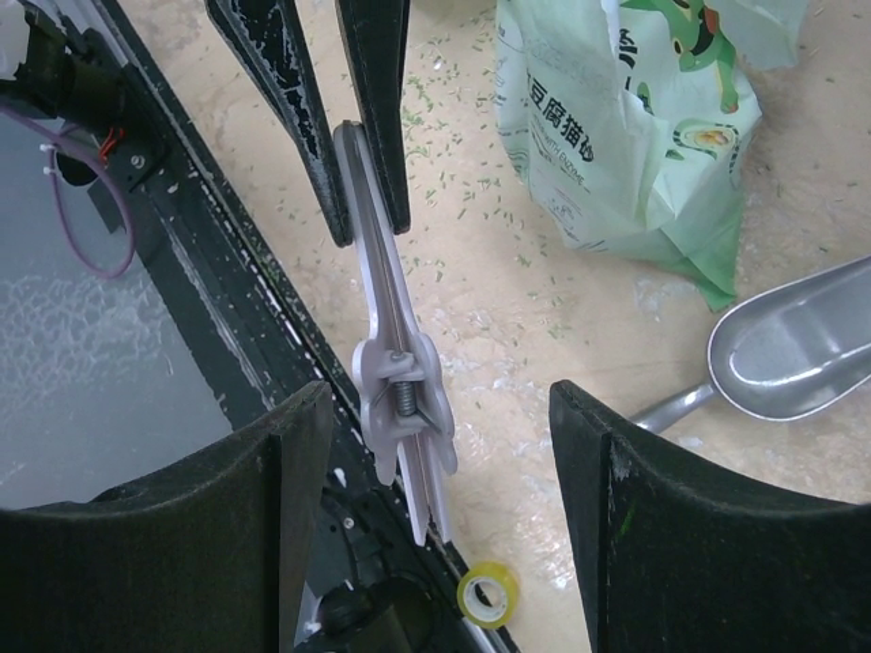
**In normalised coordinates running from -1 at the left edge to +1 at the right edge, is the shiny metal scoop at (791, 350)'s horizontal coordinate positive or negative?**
positive

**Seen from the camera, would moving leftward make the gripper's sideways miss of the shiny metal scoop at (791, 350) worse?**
yes

